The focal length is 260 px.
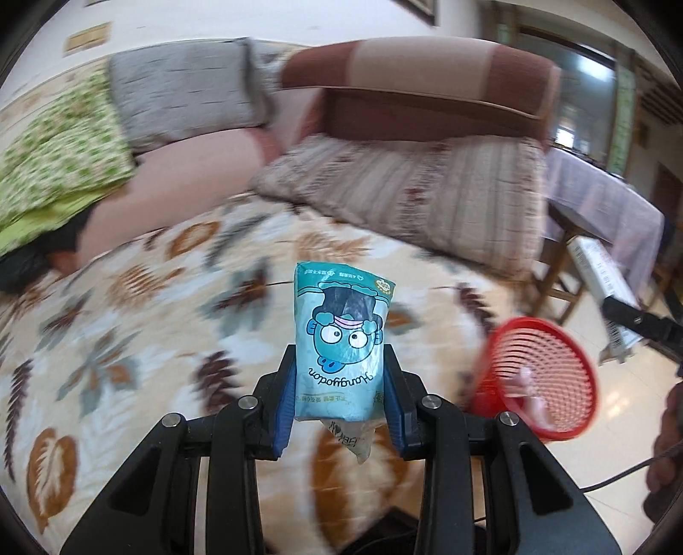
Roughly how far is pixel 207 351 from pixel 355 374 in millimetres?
255

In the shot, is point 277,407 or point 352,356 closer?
point 277,407

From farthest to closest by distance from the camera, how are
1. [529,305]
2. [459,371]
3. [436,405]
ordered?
[529,305], [459,371], [436,405]

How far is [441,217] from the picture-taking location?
0.476 metres

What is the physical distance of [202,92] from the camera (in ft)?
1.878

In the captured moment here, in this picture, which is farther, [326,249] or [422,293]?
[326,249]

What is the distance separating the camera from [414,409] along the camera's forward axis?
0.243 ft

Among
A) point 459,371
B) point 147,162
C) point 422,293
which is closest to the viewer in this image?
point 459,371

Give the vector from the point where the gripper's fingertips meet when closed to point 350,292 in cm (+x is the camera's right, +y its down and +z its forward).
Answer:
(0.5, -3.1, -1.4)

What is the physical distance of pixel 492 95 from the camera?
40.6 centimetres

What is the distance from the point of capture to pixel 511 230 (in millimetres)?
396

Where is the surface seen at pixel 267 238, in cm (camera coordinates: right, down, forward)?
(-14.3, -8.9, 49.5)

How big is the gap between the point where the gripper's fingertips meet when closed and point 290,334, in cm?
19.8

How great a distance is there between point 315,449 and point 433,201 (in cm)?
48.4

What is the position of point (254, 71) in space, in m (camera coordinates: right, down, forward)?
(-0.284, -0.699, 0.617)

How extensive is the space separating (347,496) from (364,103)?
0.927 meters

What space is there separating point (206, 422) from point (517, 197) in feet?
1.777

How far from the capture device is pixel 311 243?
0.489 metres

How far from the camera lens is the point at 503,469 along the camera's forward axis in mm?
46

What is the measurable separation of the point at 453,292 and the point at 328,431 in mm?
286

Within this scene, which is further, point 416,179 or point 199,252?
point 416,179

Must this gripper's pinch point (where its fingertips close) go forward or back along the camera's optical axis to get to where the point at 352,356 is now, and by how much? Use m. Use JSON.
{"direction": "back", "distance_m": 0.030}

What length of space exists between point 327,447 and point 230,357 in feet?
0.501

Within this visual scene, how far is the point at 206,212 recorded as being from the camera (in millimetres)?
629

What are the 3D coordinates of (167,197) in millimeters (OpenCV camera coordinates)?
(-453, -228, 555)

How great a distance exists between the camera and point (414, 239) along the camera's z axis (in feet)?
1.656

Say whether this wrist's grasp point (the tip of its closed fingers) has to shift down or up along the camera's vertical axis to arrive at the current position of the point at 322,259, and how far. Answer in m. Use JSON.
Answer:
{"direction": "up", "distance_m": 0.077}
